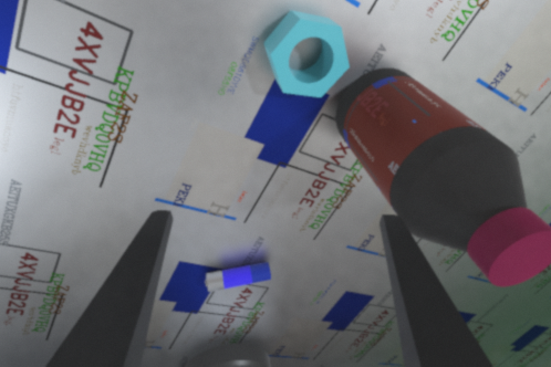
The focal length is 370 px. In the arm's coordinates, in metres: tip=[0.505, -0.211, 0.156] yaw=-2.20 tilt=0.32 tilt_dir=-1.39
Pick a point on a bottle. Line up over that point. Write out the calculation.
Bottle: at (445, 175)
Going straight down, the gripper lands at: (240, 98)
Error right in the image: about 0.073 m
Error up in the image: about 0.002 m
Image right, in the arm's axes = (cos(yaw), sin(yaw)) = (cos(-2.20), sin(-2.20)) = (-0.589, -0.808)
Image up, in the arm's axes = (-sin(yaw), cos(yaw)) = (0.808, -0.589)
Move = error right * image right + error up * image up = 0.073 * (-0.589, -0.808) + 0.002 * (0.808, -0.589) = (-0.041, -0.060) m
Goal = tip + move = (0.505, -0.211) + (-0.041, -0.060) = (0.464, -0.271) m
Length of the move = sqrt((-0.041)^2 + (-0.060)^2) = 0.073 m
Lined up before the move (within 0.02 m)? 0.073 >= 0.02, so no
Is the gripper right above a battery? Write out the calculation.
Battery: at (238, 276)
Going straight down, the gripper lands at: (240, 98)
Error right in the image: about -0.009 m
Error up in the image: about -0.144 m
Image right, in the arm's axes = (cos(yaw), sin(yaw)) = (cos(-2.20), sin(-2.20)) = (-0.589, -0.808)
Image up, in the arm's axes = (-sin(yaw), cos(yaw)) = (0.808, -0.589)
Move = error right * image right + error up * image up = -0.009 * (-0.589, -0.808) + (-0.144) * (0.808, -0.589) = (-0.111, 0.092) m
Goal = tip + move = (0.505, -0.211) + (-0.111, 0.092) = (0.394, -0.119) m
Length of the move = sqrt((-0.111)^2 + 0.092^2) = 0.144 m
Lined up (within 0.02 m)? 0.144 >= 0.02, so no
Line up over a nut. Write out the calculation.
Nut: at (323, 66)
Going straight down, the gripper lands at: (240, 98)
Error right in the image: about 0.046 m
Error up in the image: about 0.020 m
Image right, in the arm's axes = (cos(yaw), sin(yaw)) = (cos(-2.20), sin(-2.20)) = (-0.589, -0.808)
Image up, in the arm's axes = (-sin(yaw), cos(yaw)) = (0.808, -0.589)
Move = error right * image right + error up * image up = 0.046 * (-0.589, -0.808) + 0.020 * (0.808, -0.589) = (-0.011, -0.049) m
Goal = tip + move = (0.505, -0.211) + (-0.011, -0.049) = (0.494, -0.260) m
Length of the move = sqrt((-0.011)^2 + (-0.049)^2) = 0.050 m
Lined up before the move (within 0.02 m)? 0.050 >= 0.02, so no
